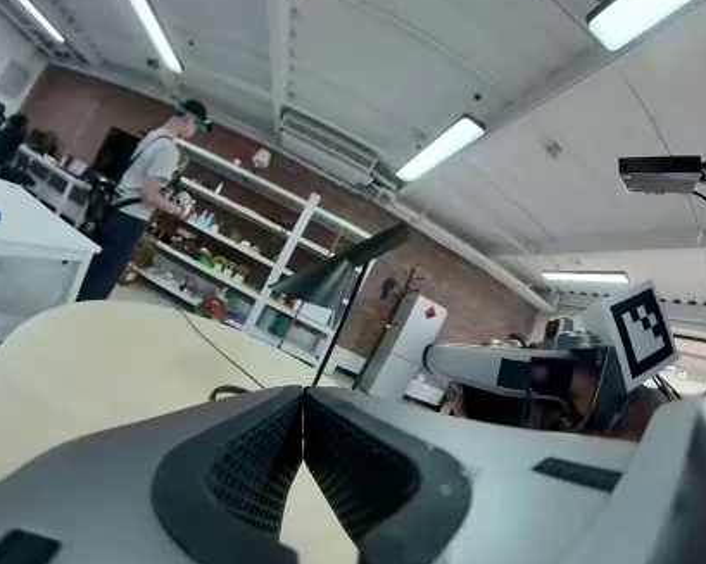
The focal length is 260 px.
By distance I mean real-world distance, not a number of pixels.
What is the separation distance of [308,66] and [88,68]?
439.8 centimetres

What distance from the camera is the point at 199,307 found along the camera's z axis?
7.155 feet

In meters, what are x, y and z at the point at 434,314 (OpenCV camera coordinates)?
(1.098, 0.444, 3.534)

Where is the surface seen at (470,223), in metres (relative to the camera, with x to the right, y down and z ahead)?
(1.786, -0.857, 3.820)

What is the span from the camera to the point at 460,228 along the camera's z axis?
4.156 meters

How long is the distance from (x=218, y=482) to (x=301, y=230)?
3.033m

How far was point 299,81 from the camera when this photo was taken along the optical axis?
7.566ft

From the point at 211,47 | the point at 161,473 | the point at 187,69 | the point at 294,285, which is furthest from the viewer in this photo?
the point at 187,69

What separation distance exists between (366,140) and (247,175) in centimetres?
147.8

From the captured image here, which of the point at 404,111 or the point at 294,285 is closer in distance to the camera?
the point at 294,285

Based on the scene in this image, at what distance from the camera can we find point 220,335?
2.723 feet

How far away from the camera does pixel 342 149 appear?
117.89 inches

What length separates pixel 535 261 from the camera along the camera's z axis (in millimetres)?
3648

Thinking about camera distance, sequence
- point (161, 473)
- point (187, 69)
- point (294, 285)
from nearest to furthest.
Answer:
point (161, 473) < point (294, 285) < point (187, 69)

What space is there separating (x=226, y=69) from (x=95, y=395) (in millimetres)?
3688

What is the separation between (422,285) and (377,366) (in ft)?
4.817

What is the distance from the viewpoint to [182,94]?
288.9 cm

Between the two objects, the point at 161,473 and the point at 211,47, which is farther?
the point at 211,47

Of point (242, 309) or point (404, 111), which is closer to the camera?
point (404, 111)

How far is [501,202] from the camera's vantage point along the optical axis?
2954 mm

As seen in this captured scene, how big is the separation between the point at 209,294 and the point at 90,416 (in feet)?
10.656

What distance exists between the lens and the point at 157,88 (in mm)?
2720

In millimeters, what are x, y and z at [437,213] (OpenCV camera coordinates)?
(1344, -1061, 4003)
